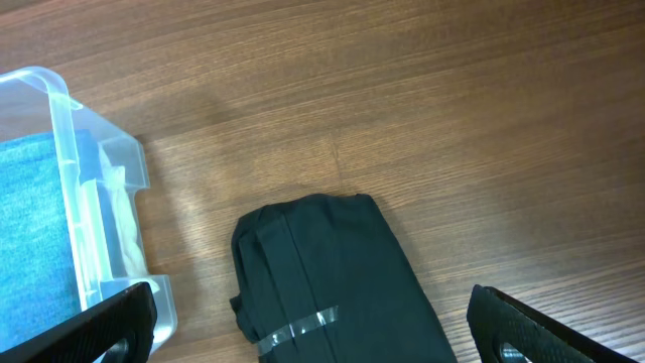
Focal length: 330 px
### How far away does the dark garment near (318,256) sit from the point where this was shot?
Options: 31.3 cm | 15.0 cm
31.3 cm

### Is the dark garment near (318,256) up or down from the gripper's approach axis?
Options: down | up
down

